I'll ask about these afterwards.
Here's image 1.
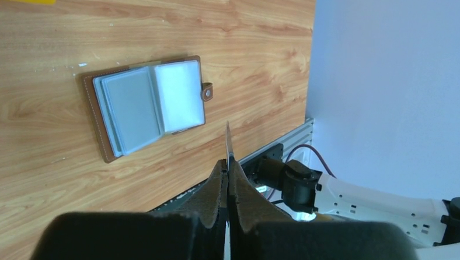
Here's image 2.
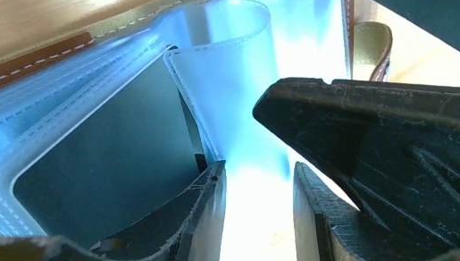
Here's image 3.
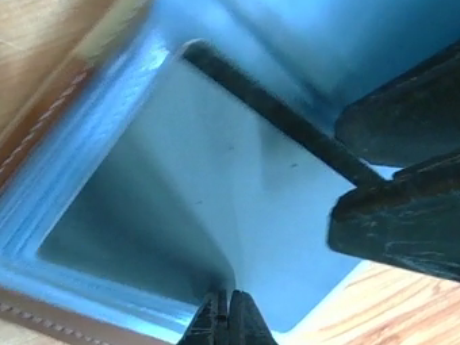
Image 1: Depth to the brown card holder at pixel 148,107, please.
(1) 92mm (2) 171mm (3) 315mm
3
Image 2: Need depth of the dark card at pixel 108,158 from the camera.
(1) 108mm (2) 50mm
1
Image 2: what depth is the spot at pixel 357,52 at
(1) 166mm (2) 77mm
1
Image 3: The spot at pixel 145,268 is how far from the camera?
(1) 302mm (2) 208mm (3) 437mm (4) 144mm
4
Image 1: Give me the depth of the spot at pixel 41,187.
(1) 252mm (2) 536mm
1
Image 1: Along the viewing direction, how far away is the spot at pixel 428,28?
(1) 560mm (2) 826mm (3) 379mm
1
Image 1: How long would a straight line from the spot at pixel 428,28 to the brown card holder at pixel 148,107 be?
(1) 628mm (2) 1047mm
1
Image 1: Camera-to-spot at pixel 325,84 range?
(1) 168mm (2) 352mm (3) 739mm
3
